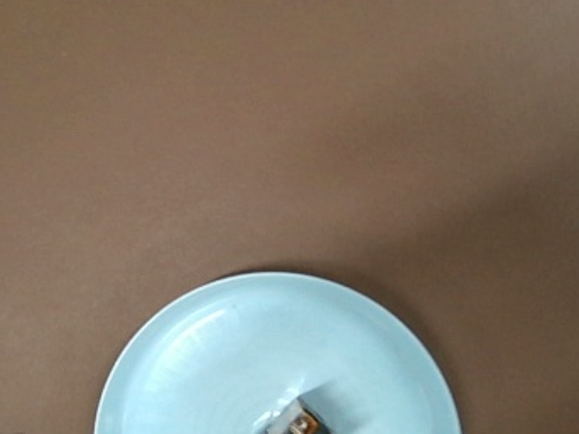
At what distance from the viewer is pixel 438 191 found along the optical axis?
33.8 centimetres

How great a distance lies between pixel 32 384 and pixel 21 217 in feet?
0.300

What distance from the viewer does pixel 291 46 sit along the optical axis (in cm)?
34.0

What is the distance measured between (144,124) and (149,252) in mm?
68

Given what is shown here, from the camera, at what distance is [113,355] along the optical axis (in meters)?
0.346

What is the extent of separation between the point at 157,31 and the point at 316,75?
87mm

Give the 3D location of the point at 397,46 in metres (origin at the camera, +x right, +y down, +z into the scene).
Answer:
(0.055, -0.087, 0.338)

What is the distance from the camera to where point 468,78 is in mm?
336

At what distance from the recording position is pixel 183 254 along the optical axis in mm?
344

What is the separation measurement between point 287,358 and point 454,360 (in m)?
0.086

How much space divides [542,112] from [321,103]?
111mm

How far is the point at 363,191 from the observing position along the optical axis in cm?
33.9

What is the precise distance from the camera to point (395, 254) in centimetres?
33.9

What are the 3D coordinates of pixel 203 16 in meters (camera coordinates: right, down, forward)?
(-0.045, -0.105, 0.342)

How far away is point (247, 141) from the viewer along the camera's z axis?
1.121 ft

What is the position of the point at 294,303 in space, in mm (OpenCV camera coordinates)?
(2, 44, 331)

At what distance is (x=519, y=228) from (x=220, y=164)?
156mm

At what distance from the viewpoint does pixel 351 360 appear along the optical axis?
332mm
